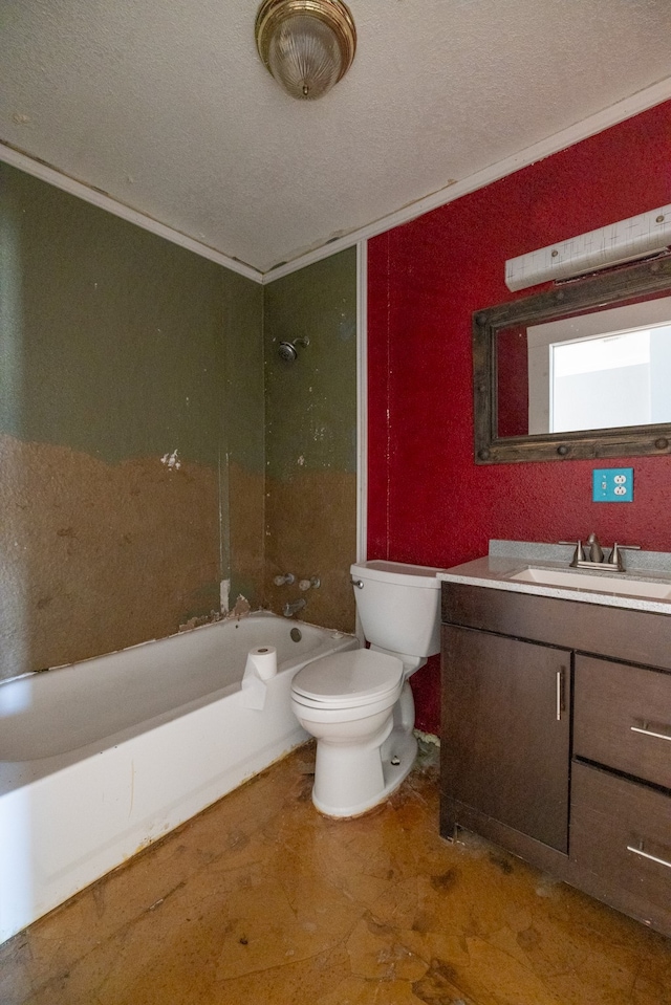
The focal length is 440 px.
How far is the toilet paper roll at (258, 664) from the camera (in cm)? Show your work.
Opposite edges: (263, 646), (264, 682)
True size ≈ 13.0 cm
Apparent size = √((264 − 263)² + (682 − 646)²) = 36 px
Distance = focal length × true size ÷ apparent size = 440 × 13.0 ÷ 36 = 158.9 cm
